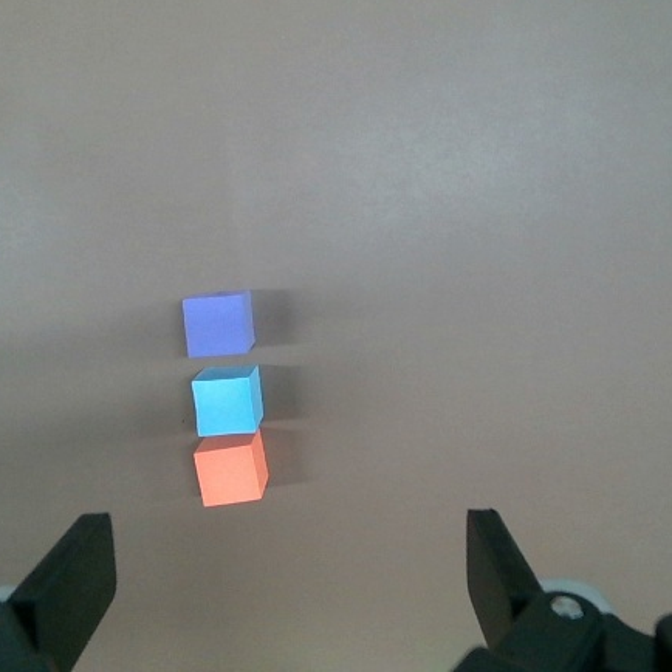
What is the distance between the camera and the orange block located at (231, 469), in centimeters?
~62.9 cm.
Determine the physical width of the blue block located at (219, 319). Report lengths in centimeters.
~6.9 cm.
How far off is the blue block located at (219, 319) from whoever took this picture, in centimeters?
~61.0 cm.
